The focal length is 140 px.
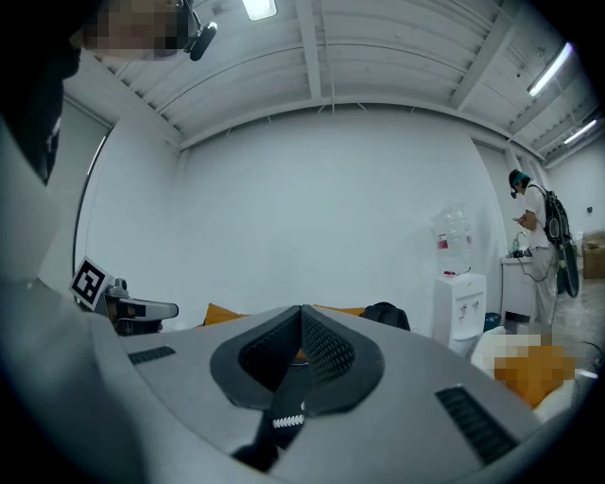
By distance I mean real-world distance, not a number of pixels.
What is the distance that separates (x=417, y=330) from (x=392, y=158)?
4.783 feet

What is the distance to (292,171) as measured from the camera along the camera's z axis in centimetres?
114.8

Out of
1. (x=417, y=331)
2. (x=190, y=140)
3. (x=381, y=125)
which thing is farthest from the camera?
(x=190, y=140)

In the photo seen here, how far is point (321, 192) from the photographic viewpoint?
108.9 cm

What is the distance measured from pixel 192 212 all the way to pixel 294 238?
1169 millimetres

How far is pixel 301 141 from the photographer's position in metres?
1.17

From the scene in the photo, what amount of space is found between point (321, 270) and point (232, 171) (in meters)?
1.26

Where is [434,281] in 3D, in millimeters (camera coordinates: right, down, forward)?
(1036, 331, 870)

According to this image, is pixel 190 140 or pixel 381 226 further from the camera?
pixel 190 140

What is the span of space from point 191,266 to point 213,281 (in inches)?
13.03

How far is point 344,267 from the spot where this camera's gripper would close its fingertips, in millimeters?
962

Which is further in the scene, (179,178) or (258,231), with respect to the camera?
(179,178)

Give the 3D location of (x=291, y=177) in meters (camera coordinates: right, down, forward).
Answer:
(-0.101, -0.528, 1.143)

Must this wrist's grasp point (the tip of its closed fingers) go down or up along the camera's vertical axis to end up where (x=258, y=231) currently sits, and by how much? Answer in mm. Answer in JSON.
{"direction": "up", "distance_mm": 123}

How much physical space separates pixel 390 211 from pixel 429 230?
0.37m

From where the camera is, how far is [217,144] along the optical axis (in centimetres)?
133.6

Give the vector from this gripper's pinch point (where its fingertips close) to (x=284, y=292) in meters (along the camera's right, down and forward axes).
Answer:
(-0.143, 0.355, 0.943)

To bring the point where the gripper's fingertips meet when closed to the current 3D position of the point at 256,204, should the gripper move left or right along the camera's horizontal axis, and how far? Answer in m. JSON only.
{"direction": "left", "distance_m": 0.394}

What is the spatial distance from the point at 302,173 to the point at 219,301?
4.418 ft

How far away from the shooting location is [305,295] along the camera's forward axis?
102.4cm

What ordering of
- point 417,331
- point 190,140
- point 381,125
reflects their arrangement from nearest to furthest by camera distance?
point 417,331
point 381,125
point 190,140

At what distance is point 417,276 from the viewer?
0.91 m

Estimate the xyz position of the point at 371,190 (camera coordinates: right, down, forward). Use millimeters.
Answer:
(532, -388, 1031)

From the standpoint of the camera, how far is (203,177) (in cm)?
130.7

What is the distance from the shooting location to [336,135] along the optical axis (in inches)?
44.32

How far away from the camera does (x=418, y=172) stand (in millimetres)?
979
